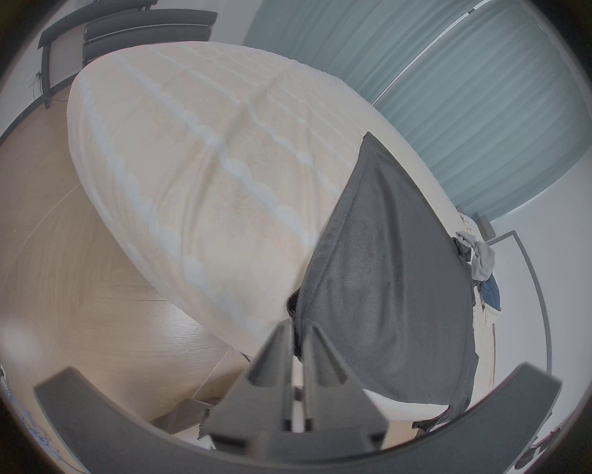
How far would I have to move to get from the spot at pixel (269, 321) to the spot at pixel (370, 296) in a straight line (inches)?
3.3 in
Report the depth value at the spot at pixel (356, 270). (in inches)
5.0 in
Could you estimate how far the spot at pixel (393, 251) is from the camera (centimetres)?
16.7 cm
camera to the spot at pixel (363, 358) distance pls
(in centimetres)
10.0 cm
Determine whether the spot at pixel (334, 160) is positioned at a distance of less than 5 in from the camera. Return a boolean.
false
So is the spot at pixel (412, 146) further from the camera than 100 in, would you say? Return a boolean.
false
